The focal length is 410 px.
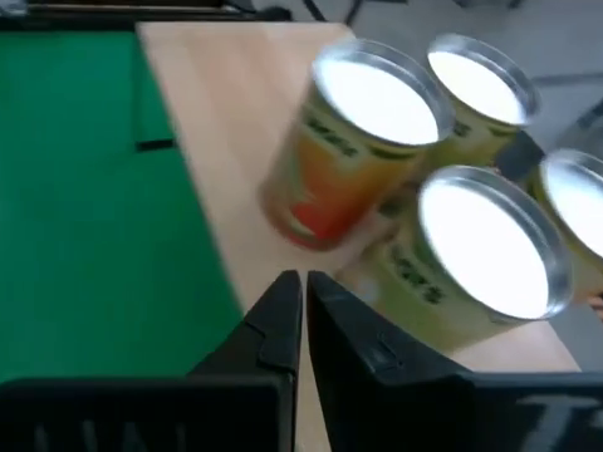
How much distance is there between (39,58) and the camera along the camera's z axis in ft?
1.397

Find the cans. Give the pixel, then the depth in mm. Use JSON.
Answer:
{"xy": [377, 138], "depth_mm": 175}

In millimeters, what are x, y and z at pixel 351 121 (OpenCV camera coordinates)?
(21, -44, 174)

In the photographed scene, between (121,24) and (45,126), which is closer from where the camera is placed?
(45,126)

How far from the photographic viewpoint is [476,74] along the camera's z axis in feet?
0.755

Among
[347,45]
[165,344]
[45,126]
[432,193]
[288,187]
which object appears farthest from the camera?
[45,126]

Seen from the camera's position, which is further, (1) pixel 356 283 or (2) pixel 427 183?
(1) pixel 356 283

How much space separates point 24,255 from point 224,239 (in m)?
0.205

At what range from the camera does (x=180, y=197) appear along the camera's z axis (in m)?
0.401

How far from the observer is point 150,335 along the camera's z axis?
0.327 m

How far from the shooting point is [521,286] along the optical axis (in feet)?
0.516

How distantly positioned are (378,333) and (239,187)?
0.195m

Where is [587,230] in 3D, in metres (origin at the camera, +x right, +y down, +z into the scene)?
(0.125, 0.002, 0.188)

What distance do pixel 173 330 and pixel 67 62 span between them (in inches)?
12.88

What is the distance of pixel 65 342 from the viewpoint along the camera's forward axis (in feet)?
0.992

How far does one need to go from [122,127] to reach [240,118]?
7.80 inches

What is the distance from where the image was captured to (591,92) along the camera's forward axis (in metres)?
2.769

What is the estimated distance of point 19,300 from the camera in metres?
0.304
